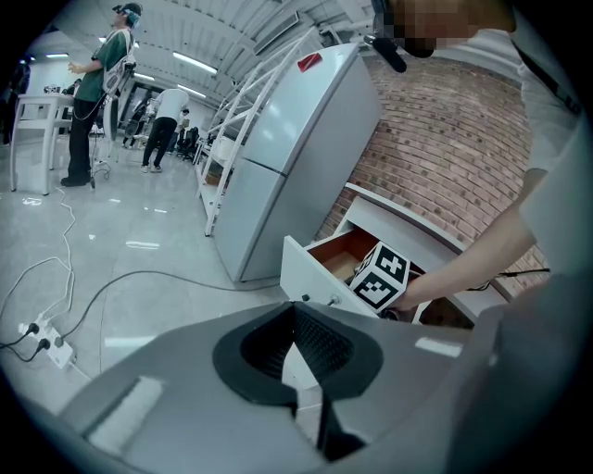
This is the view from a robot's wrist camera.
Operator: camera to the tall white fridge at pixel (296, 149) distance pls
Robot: About 52 cm from the camera.
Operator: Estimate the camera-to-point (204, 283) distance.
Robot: Depth: 68 cm.
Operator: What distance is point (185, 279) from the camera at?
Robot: 64 cm.
